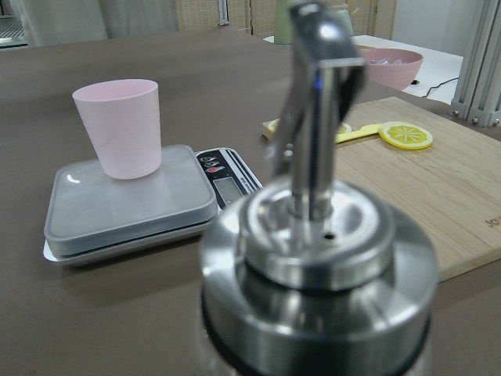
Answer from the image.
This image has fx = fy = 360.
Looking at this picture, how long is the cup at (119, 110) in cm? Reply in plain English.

I make the cup at (119, 110) about 10.4 centimeters.

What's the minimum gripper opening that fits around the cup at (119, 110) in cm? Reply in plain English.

Close to 6.5 centimeters.

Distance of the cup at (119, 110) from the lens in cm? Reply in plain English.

That's 31.1 centimeters.

